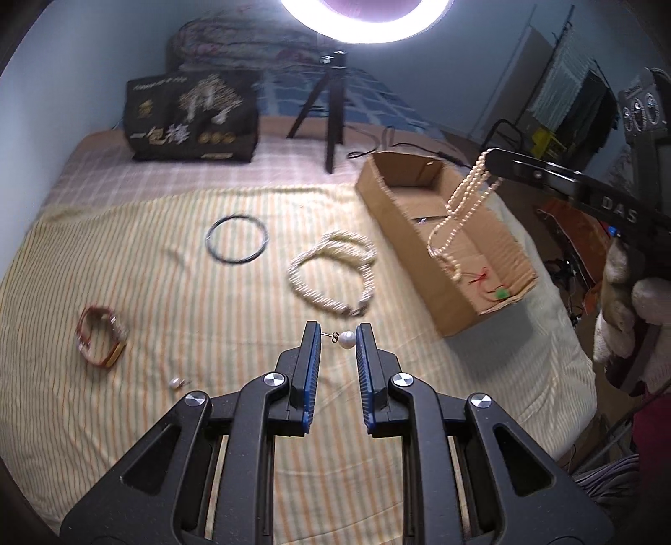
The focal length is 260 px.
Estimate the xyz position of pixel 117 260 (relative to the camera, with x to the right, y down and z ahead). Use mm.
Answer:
(-250, -5, 218)

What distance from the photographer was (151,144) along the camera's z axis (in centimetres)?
30.2

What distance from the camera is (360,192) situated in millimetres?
363

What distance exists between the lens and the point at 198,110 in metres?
0.29

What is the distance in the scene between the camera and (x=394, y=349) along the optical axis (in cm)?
24.4

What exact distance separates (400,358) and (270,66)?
3.728 feet

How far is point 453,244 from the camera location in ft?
1.17

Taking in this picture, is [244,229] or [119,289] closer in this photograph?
[119,289]

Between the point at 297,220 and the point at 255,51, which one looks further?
the point at 255,51

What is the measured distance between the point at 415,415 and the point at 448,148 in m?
0.74

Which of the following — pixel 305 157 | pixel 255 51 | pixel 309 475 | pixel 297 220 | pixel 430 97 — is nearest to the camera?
pixel 309 475

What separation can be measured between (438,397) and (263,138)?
48.2 cm

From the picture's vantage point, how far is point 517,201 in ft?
4.56

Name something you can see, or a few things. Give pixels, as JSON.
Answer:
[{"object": "pearl earring", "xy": [346, 338]}, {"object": "cardboard box", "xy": [493, 307]}]

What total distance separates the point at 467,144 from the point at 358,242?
6.603 feet

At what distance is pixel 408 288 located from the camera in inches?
11.51

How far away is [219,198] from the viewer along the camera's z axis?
0.31m

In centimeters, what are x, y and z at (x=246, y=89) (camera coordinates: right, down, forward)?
(-12.7, -24.9, 29.1)
